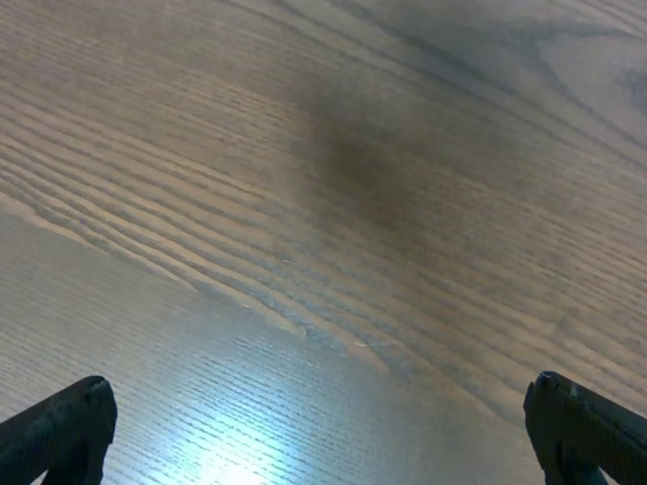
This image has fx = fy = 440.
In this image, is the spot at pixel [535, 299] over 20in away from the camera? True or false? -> False.
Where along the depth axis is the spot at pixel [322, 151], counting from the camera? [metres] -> Roughly 0.309m.
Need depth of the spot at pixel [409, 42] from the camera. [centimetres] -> Maybe 32.0cm.
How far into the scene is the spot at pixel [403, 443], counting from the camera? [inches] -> About 11.1in.
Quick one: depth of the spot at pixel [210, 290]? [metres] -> Close to 0.294m.
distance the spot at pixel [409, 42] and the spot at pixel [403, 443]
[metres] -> They're about 0.280m apart.
